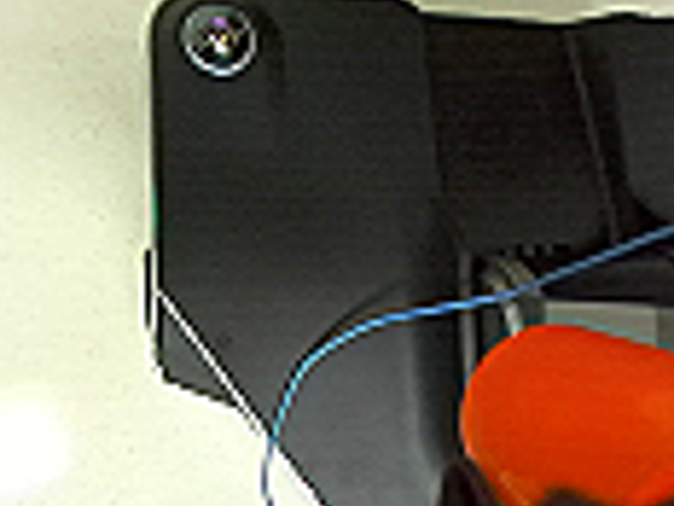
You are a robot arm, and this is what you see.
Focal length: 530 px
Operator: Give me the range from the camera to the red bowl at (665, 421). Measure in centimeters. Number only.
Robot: 9.6
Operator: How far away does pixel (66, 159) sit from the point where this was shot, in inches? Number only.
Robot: 27.0
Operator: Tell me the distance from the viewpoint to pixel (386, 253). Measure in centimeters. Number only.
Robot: 42.0
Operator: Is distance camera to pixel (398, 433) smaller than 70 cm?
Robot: yes
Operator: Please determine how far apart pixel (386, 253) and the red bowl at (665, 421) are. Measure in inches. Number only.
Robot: 12.8
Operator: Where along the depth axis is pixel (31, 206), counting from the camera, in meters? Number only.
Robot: 0.680
